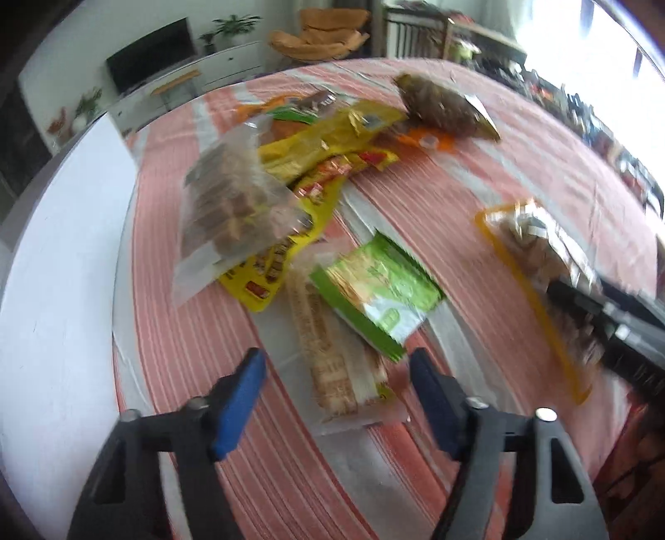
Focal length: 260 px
Depth to the long cracker pack seen at (336,366), please. Answer in a sentence.

As far as I can tell, the long cracker pack seen at (336,366) is 11.7 centimetres from the camera.

Is the distance from the camera to the spot at pixel (417,363) smaller than the distance from the camera to the spot at pixel (203,125)?

yes

Depth to the spot at pixel (508,344), please. Answer in a sentence.

From the viewpoint of this photo, the spot at pixel (508,344) is 13.2 centimetres away.

Along the viewing direction, how far away is the spot at pixel (245,77)? Answer in a sentence.

Along the camera's viewing axis, the spot at pixel (245,77) is 166.4 centimetres out.

How much distance separates the camera from the spot at pixel (399,112)? Answer in a sentence.

The distance between the lens and the spot at pixel (399,112) is 18.2 centimetres.

